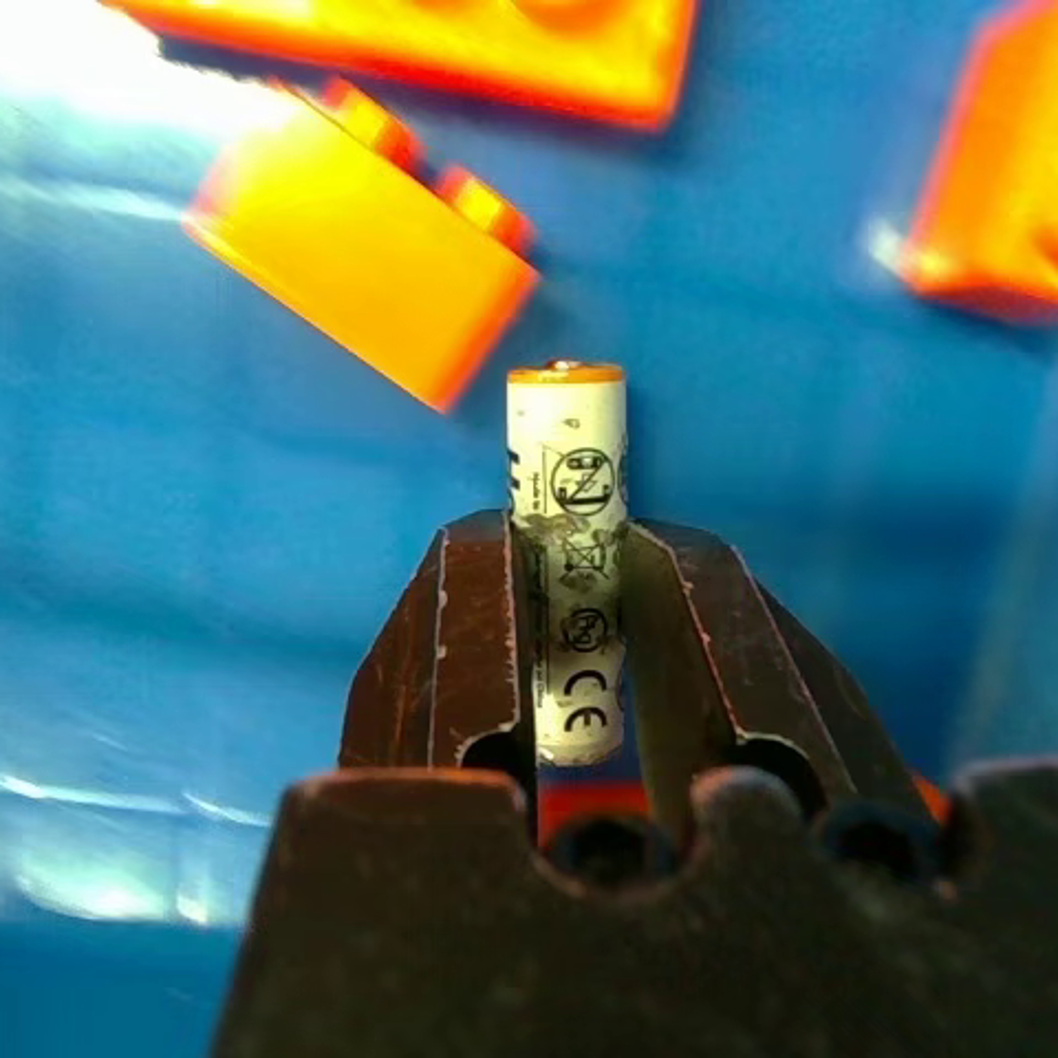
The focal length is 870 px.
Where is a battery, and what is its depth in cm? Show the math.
Pixel: (567, 406)
Edges: (567, 362), (567, 763)
Apparent span = 763 - 362 = 401 px
Real span ≈ 5.3 cm
Depth = focal length · real span / apparent span = 870 · 5.3 / 401 = 11.5 cm
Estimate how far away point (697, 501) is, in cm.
11.7
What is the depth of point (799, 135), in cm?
11.0
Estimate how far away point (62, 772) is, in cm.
12.7
